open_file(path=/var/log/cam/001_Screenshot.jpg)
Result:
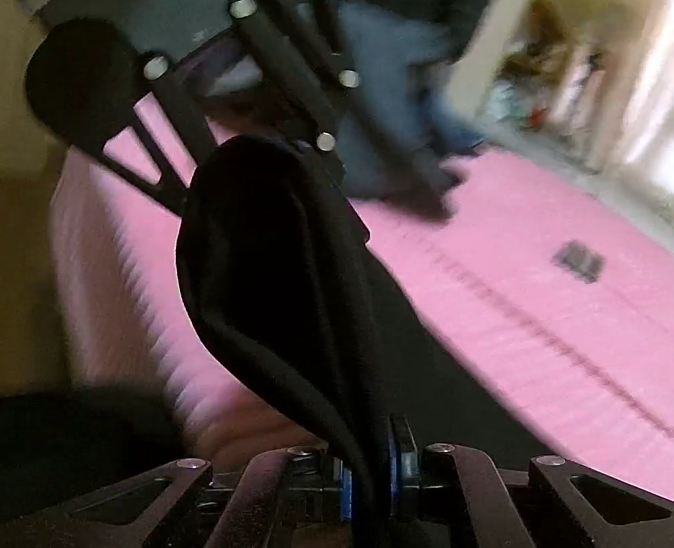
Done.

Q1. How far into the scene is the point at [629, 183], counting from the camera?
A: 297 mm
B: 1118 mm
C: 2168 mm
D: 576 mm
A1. C

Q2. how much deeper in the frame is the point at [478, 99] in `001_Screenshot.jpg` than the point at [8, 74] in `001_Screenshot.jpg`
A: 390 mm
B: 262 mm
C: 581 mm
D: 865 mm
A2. D

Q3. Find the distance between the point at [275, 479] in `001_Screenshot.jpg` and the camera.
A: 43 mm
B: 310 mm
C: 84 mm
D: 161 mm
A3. C

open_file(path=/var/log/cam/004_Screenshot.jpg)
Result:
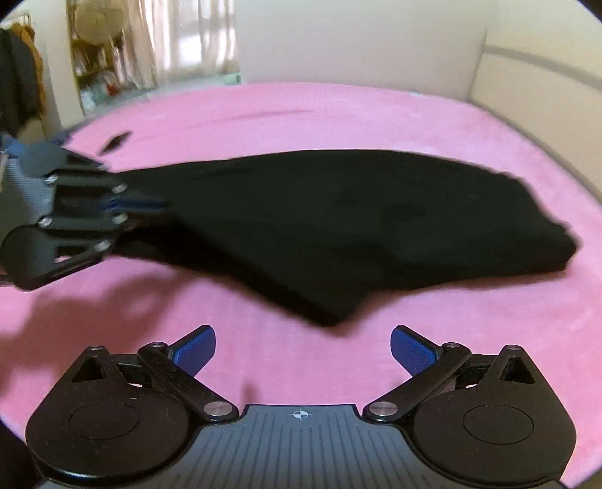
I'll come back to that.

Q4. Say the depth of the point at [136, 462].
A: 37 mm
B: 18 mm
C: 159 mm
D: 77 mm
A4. A

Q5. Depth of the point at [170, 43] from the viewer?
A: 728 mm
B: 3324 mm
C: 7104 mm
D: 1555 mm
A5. D

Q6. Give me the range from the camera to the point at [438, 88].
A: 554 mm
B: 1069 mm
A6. B

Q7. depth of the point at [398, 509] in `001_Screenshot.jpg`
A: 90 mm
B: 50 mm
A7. A

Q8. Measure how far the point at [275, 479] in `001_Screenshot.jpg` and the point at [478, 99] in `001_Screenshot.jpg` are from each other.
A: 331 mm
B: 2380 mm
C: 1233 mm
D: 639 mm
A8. B

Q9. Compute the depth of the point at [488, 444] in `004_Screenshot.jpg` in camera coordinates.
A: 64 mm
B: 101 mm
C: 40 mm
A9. C

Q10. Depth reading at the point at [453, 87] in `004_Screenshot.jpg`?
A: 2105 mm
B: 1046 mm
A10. B

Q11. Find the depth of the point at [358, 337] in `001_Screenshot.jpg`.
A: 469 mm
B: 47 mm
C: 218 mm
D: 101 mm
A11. D

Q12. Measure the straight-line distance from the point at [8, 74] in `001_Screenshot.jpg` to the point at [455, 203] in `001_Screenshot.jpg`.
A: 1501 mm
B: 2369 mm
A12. A

